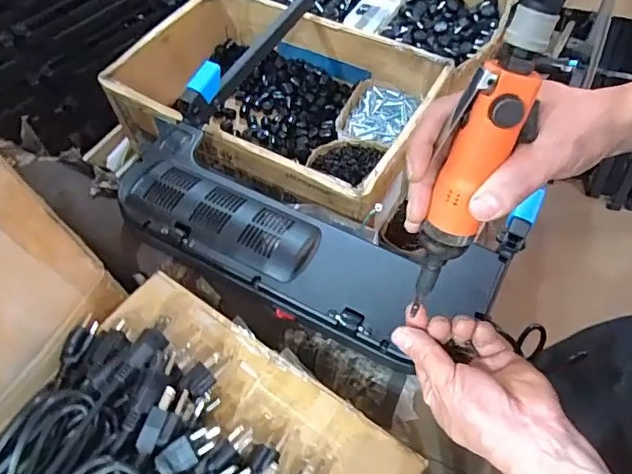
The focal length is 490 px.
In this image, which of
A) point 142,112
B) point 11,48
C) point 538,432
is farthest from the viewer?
point 11,48

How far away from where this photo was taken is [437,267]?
384mm

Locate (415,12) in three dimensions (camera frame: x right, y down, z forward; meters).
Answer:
(0.222, -0.502, 1.089)

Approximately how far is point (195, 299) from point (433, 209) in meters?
0.29

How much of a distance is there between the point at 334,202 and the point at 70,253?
0.36 m

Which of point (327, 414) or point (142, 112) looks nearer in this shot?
point (327, 414)

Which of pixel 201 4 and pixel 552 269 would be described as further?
pixel 552 269

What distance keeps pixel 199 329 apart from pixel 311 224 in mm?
183

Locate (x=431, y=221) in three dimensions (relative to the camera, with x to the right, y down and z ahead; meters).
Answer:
(0.083, -0.011, 0.351)

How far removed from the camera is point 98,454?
387 mm

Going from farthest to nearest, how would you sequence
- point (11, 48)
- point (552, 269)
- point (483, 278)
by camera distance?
point (552, 269) > point (11, 48) > point (483, 278)

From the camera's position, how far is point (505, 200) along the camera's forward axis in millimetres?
312

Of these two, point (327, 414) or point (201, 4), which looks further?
point (201, 4)

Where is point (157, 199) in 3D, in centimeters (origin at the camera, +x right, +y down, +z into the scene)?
(-19.8, -4.7, 61.4)

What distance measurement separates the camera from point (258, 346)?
48.8cm

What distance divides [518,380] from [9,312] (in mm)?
435

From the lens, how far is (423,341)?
1.379ft

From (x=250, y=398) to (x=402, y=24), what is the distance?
0.90 m

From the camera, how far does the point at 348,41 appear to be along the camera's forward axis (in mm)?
913

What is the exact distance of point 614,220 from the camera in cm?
157.4

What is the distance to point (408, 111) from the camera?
895 millimetres

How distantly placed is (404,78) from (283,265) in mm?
516

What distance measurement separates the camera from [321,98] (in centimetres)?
98.3
